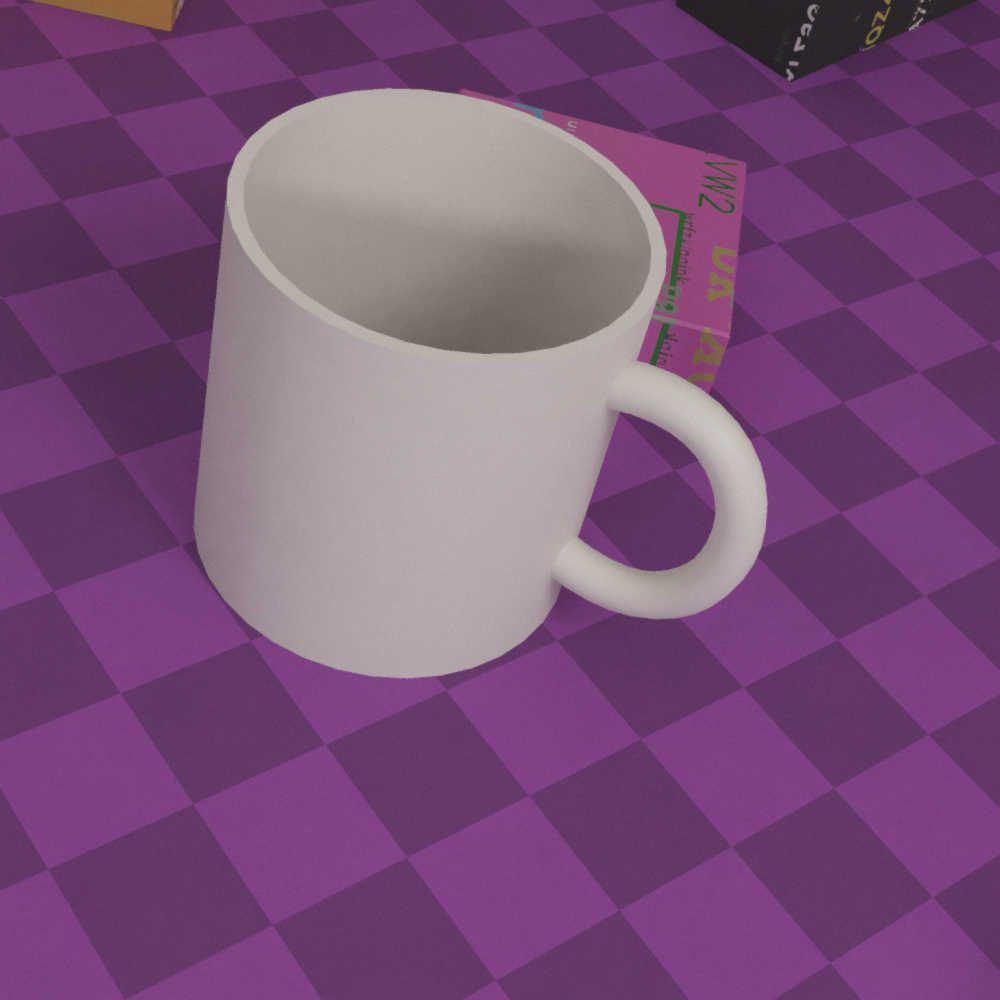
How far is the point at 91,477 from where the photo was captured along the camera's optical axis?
38.0cm

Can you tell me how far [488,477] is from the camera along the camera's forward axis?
31.9 centimetres

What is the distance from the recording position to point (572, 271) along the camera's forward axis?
14.38 inches

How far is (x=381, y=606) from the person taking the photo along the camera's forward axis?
0.342 meters

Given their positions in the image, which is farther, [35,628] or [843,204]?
[843,204]

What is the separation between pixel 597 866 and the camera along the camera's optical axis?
1.100 feet

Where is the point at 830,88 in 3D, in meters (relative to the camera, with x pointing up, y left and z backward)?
(0.134, -0.107, -0.561)

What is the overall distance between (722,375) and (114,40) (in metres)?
0.204

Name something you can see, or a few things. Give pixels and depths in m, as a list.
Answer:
- mug [424, 450]: 0.311 m

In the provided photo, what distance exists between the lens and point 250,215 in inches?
13.30

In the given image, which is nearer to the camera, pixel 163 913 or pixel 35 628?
pixel 163 913

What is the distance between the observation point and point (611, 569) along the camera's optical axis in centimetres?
35.5

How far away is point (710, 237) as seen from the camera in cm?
44.3

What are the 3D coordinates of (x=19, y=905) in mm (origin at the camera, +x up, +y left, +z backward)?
(-72, 85, -306)

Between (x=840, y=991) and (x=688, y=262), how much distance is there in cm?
18.7

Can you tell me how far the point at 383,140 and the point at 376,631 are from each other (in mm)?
101

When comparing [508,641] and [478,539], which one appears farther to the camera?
[508,641]

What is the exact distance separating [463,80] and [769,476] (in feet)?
0.569
